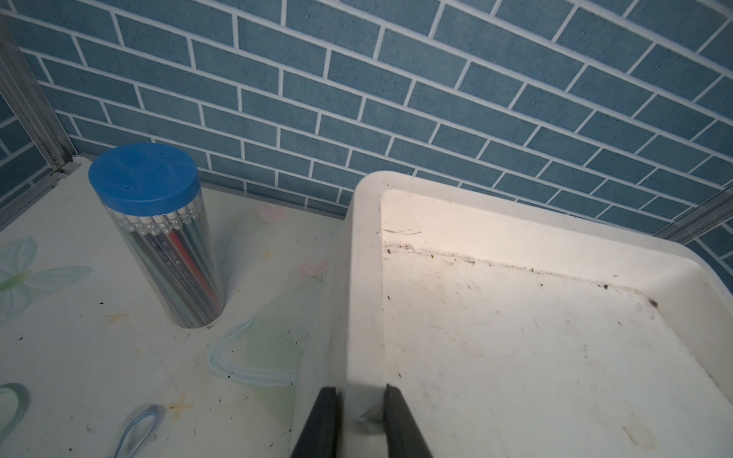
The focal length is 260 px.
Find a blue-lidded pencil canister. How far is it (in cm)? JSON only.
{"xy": [143, 177], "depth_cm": 19.5}
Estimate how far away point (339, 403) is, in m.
0.078
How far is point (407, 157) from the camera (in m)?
0.440
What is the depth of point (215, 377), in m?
0.302
